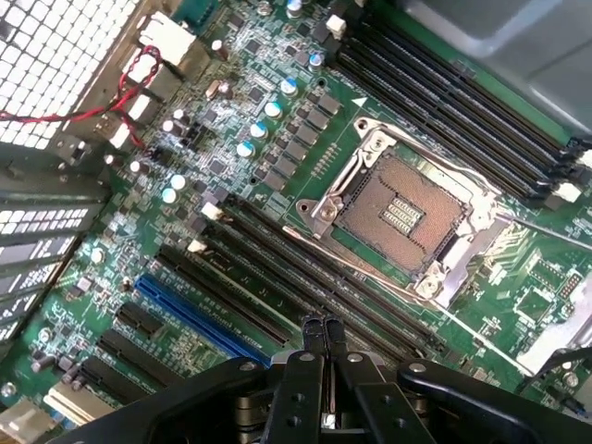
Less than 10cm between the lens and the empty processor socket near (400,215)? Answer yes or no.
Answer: No
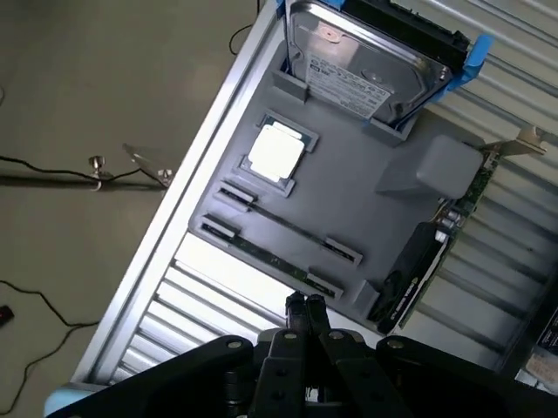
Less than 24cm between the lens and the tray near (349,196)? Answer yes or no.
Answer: No
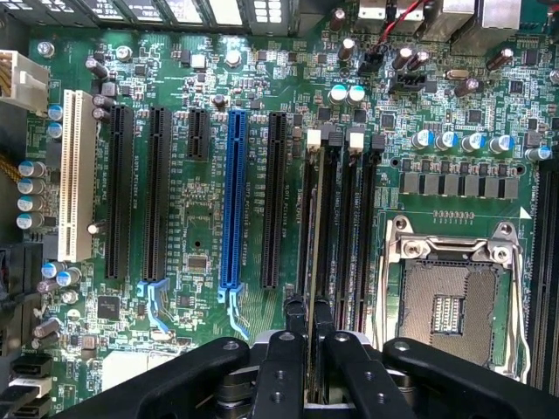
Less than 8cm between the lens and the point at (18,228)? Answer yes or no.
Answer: No
